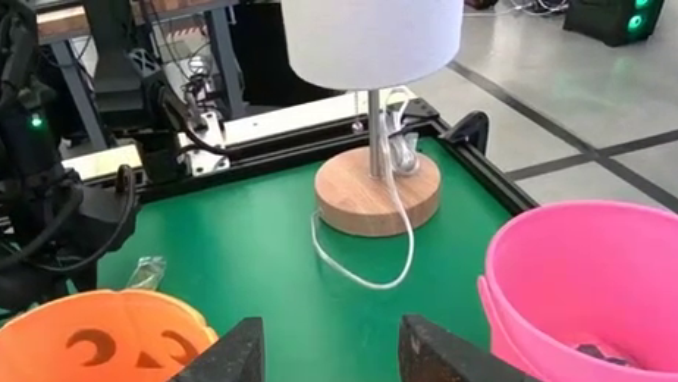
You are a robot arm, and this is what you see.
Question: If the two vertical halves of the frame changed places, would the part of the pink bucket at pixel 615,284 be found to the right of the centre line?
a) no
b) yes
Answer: a

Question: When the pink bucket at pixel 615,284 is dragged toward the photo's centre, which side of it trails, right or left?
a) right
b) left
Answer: a

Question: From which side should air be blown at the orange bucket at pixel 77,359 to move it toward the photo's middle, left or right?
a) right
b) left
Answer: b

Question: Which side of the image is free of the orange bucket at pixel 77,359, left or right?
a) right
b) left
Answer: a

